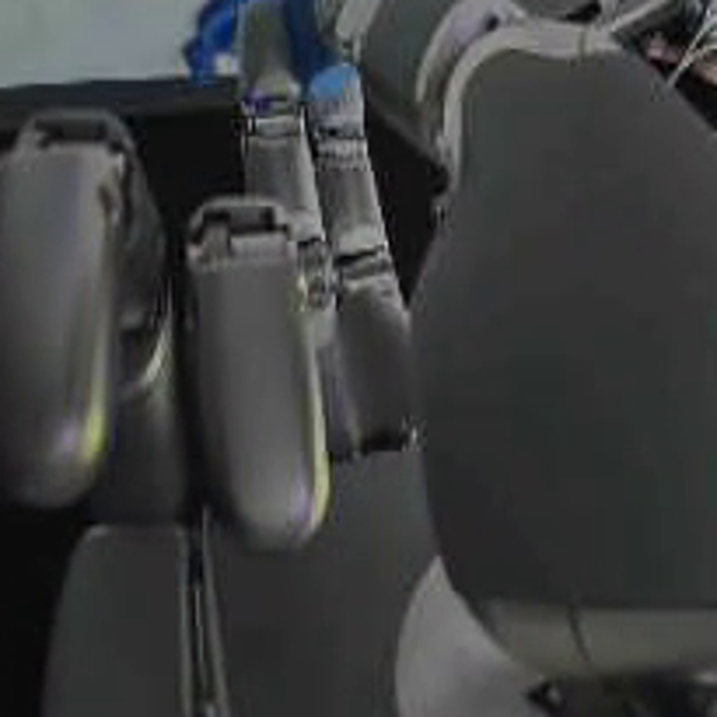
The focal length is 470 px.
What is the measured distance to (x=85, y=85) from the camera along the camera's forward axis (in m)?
0.256

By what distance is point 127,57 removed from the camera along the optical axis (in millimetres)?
247

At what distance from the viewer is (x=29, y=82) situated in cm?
22.0

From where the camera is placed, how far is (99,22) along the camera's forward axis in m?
0.201

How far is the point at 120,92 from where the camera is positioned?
0.991 feet

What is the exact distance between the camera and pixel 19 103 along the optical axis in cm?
24.1

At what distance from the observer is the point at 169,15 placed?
22.5 centimetres

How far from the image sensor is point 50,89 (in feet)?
0.789
